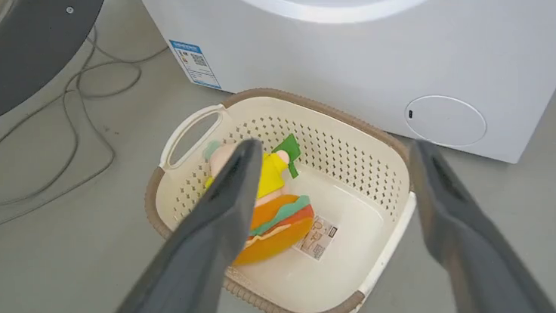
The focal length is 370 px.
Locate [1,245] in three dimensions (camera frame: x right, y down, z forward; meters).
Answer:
(-0.462, 0.147, 0.686)

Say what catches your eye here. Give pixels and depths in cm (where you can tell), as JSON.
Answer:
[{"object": "thin cable", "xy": [36, 163]}, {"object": "cream basket", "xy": [375, 163], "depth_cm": 47.9}, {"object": "soft toy", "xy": [270, 217], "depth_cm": 48.5}]

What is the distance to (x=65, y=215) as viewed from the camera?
690mm

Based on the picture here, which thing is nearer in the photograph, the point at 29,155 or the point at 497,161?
the point at 497,161

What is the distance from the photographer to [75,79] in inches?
36.34

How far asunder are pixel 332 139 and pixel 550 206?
1.071 ft

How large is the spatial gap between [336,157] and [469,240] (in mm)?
463

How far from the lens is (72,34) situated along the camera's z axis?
0.496 metres

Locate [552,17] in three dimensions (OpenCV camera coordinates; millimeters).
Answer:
(258, -131, 310)

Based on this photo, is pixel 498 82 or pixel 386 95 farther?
pixel 386 95

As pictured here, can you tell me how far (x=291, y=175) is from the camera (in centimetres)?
53.1

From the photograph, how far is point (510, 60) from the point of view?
36.9 cm

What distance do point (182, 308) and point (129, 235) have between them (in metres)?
0.614

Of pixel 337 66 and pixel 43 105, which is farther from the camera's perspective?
pixel 43 105

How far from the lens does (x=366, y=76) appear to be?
498mm

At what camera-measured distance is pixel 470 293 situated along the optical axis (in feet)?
0.229

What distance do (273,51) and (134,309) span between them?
52.0 cm

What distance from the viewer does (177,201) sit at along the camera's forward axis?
0.510 metres
